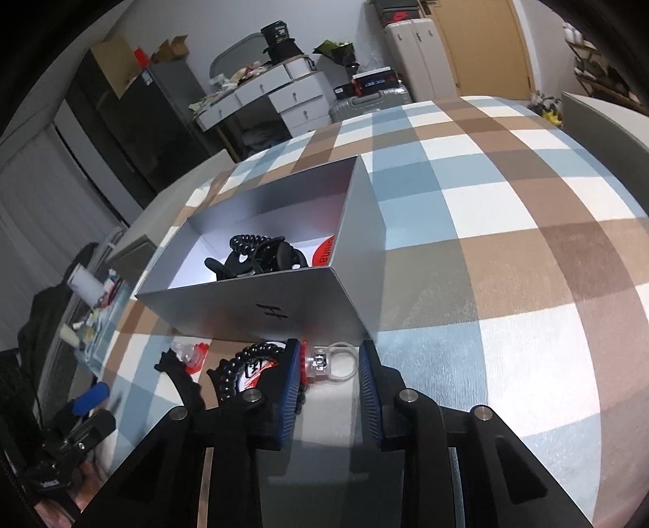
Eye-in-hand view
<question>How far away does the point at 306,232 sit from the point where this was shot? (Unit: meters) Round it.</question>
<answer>0.20 m</answer>
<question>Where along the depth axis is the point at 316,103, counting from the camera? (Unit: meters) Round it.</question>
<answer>1.31 m</answer>
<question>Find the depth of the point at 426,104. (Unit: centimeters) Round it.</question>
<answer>37 cm</answer>
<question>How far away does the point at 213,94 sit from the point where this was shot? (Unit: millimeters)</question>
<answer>1382 mm</answer>
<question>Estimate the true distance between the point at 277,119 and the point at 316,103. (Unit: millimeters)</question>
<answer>580 mm</answer>
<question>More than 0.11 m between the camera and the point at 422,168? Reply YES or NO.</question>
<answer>YES</answer>
